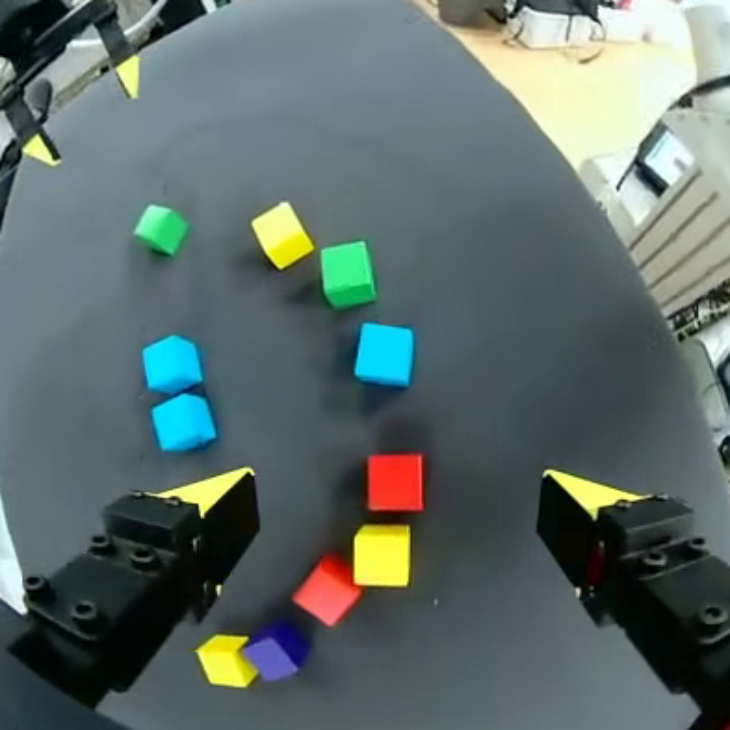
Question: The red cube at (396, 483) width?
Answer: Maybe 3.1 centimetres.

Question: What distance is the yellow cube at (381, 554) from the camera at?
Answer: 19.3 centimetres, roughly.

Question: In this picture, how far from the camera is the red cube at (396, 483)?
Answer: Depth: 20.4 centimetres.

